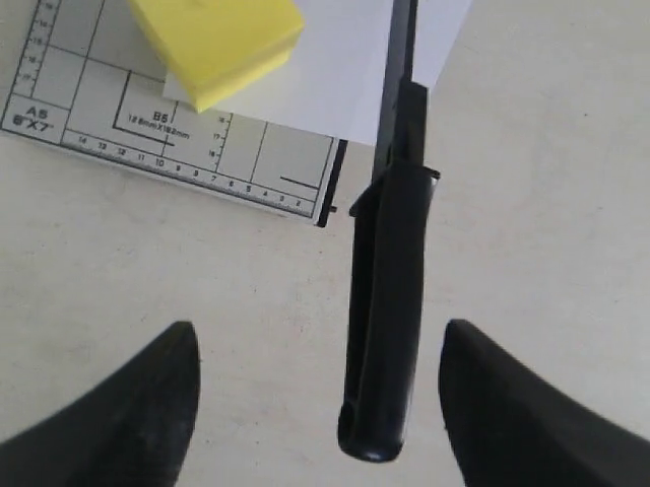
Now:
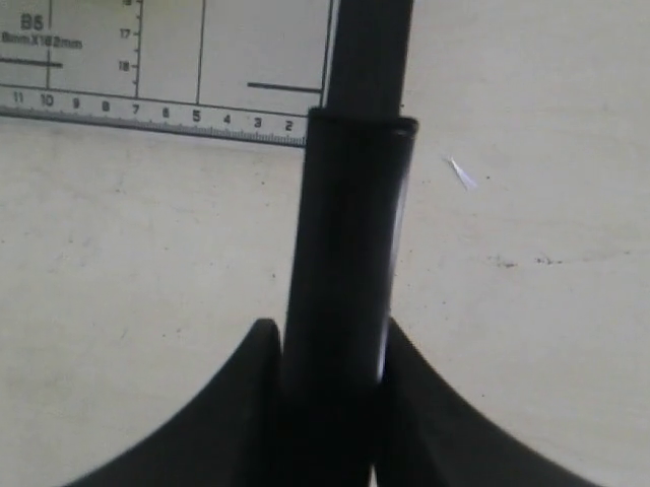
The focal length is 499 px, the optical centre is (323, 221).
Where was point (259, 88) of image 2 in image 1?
[286, 180]
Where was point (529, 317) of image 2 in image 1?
hidden
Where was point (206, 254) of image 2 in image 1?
[212, 269]
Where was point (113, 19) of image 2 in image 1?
[211, 128]
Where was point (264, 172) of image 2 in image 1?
[260, 224]
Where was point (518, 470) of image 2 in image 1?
on the gripper
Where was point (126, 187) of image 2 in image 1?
[167, 219]
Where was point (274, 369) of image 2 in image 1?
on the gripper
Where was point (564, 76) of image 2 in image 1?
hidden
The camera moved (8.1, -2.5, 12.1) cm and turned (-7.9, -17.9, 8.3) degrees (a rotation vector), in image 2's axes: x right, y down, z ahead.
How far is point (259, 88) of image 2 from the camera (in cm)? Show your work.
In image 1: (286, 180)
Lens distortion: small
Without the rotation = (286, 180) rotated by (7.9, 17.9, -8.3) degrees = (434, 102)
Parallax in x = 434 - 259 = 175 px
Pixels from centre = 434 - 323 = 111 px
Depth = (focal length × move right - pixels from centre × move ahead) / parallax = (499 × 8.1 - 111 × 12.1) / 175 = (4041.9 - 1343.1) / 175 = 2698.8 / 175 = 15.4 cm
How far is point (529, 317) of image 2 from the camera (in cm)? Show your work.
In image 1: hidden, so can't triangulate
Depth ≈ 19.6 cm
